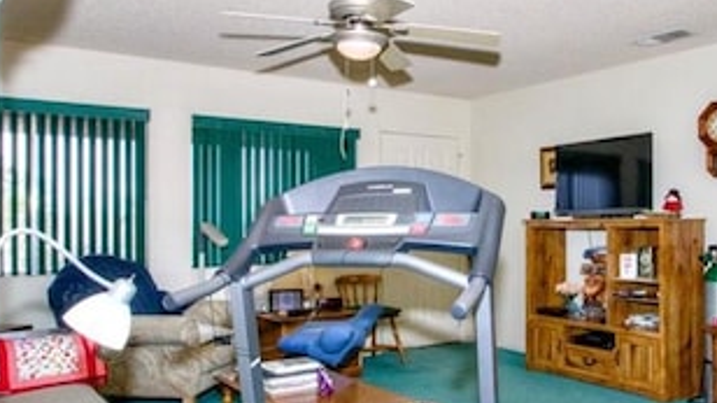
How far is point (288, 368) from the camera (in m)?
3.461
